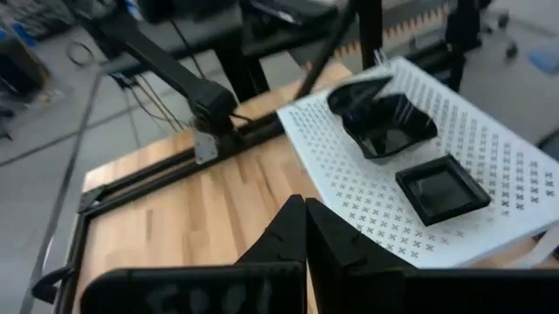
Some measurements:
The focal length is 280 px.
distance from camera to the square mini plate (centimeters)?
roughly 28.3 cm
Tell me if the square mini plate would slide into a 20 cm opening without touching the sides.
yes
